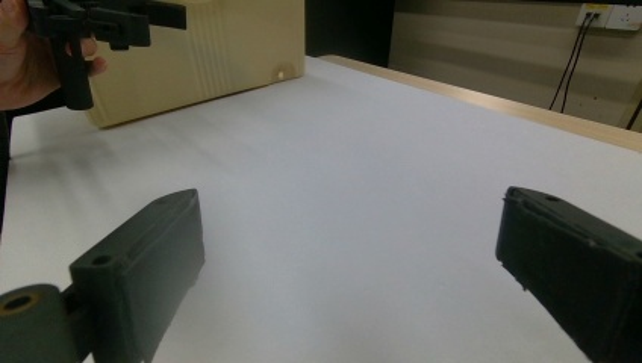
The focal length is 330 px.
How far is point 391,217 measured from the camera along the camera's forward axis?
0.836 feet

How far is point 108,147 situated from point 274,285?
295mm

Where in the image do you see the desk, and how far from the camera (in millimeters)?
(341, 188), 289 millimeters

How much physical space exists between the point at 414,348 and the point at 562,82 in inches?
59.00

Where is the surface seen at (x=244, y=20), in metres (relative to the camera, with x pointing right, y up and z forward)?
(-0.104, 0.221, 0.450)

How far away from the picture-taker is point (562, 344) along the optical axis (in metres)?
0.17

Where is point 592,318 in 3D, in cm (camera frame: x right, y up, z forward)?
(5.8, -2.9, 6.9)

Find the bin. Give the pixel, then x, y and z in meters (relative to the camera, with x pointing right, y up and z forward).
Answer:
(220, 52), at (-0.138, 0.178, 0.452)

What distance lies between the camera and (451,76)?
1.59m

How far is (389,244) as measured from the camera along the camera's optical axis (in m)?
0.23

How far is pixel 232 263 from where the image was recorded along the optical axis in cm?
22.4

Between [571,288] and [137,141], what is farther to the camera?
[137,141]

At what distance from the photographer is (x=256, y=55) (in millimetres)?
488

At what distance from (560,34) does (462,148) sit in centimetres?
126.4

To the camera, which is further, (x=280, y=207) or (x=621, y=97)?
(x=621, y=97)

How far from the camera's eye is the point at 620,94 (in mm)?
1171

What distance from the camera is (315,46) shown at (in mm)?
1212

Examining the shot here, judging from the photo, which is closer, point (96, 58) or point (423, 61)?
point (96, 58)

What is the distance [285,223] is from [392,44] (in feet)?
5.66
